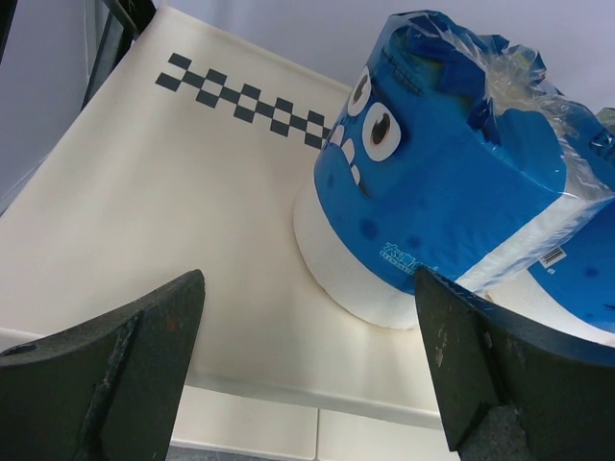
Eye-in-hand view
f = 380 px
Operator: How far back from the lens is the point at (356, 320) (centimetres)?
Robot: ~18.5 centimetres
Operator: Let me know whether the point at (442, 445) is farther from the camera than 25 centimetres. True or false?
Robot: True
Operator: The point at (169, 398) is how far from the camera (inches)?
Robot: ~4.5 inches
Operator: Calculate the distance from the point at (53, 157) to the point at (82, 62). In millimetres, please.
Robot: ~382 millimetres
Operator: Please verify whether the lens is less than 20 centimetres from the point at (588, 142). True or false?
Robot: True
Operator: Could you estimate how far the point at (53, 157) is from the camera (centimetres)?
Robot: ~16.9 centimetres
